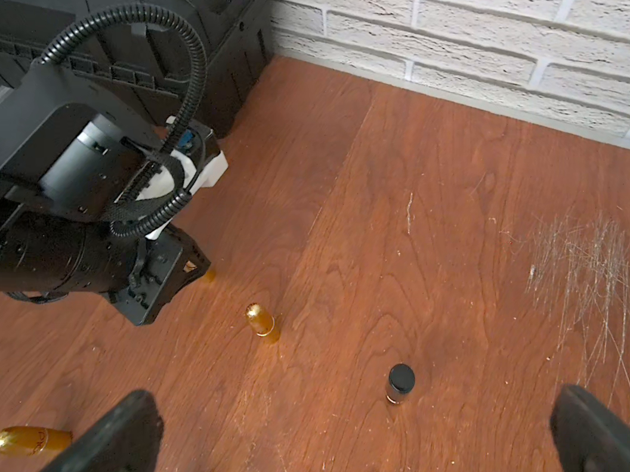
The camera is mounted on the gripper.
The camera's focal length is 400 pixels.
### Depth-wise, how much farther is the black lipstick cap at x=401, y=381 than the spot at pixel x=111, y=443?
226 mm, approximately.

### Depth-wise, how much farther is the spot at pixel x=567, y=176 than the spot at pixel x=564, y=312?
61 mm, approximately.

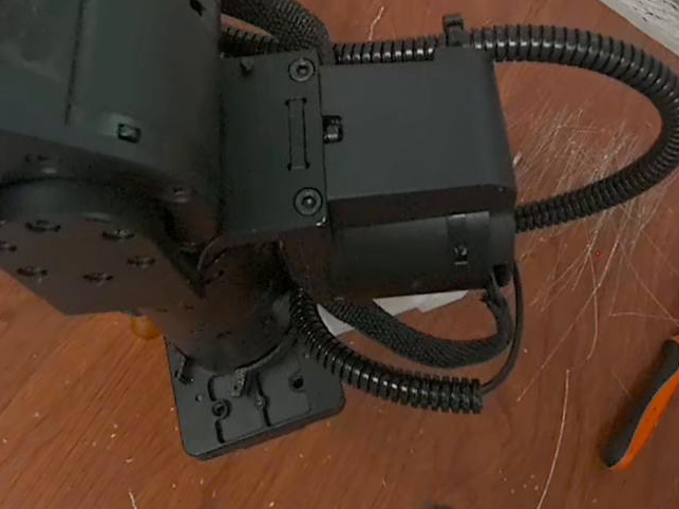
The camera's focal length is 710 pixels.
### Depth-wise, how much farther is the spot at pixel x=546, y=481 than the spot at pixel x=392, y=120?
283 mm, approximately.

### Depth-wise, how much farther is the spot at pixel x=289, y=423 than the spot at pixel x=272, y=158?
108 mm, approximately.

